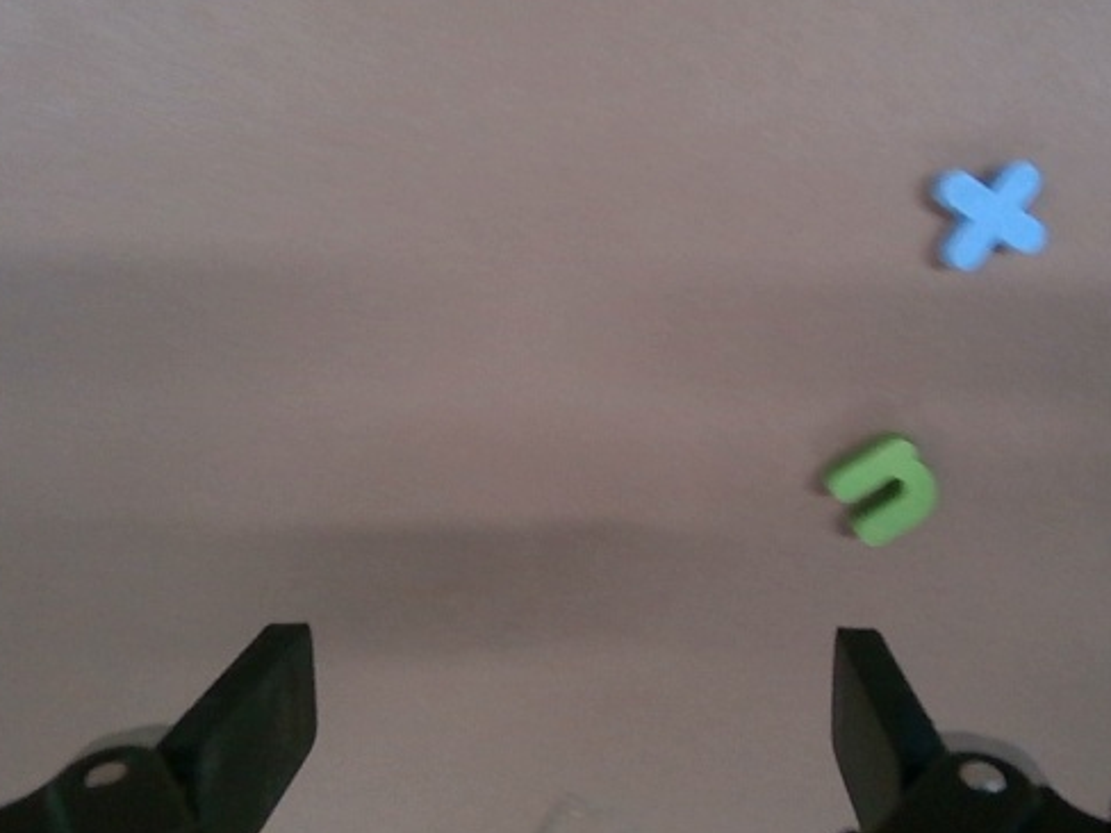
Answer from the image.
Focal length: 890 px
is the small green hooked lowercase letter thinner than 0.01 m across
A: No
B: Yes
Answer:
A
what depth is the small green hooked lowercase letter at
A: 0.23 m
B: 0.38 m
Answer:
A
